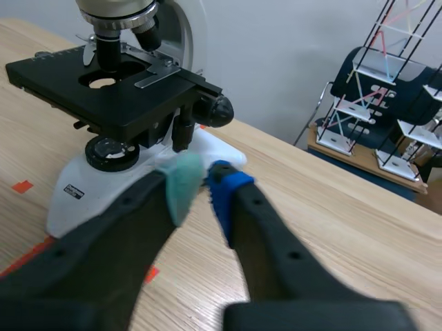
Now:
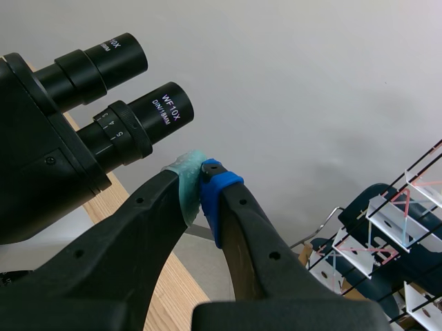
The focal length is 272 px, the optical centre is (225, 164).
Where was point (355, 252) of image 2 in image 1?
[353, 109]
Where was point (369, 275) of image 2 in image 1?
[369, 119]
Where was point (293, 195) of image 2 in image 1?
[286, 92]
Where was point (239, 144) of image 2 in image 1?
[226, 58]
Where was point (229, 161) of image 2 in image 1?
[222, 78]
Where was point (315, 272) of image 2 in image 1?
[325, 139]
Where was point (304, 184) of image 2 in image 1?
[292, 77]
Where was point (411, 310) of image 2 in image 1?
[407, 134]
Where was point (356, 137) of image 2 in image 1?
[325, 15]
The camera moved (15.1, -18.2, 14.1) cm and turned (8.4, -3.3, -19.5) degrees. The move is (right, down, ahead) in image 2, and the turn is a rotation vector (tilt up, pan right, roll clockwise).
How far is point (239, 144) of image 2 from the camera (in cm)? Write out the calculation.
In image 1: (226, 58)
Lens distortion: small
With the camera's turn undone = (226, 58) rotated by (-8.4, 3.3, 19.5) degrees = (268, 109)
Disparity in y = 109 − 144 = -35 px
Pixels from centre = 109 − 164 = -55 px
Depth = (focal length × move down − pixels from centre × move ahead) / disparity = (272 × (-18.2) − (-55) × 14.1) / (-35) = (-4950.4 − (-775.5)) / (-35) = -4174.9 / (-35) = 119.3 cm
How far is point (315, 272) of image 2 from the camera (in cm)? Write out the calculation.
In image 1: (325, 139)
Lens distortion: small
With the camera's turn undone = (325, 139) rotated by (-8.4, 3.3, 19.5) degrees = (340, 217)
Disparity in y = 217 − 272 = -55 px
Pixels from centre = 217 − 164 = 53 px
Depth = (focal length × move down − pixels from centre × move ahead) / disparity = (272 × (-18.2) − 53 × 14.1) / (-55) = (-4950.4 − 747.3) / (-55) = -5697.7 / (-55) = 103.6 cm
